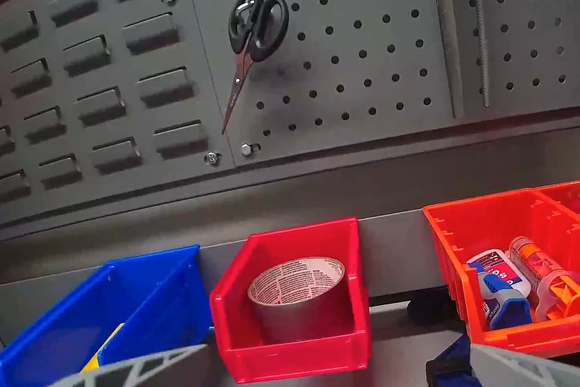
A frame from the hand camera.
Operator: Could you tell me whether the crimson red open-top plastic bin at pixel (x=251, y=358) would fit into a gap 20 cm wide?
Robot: Yes
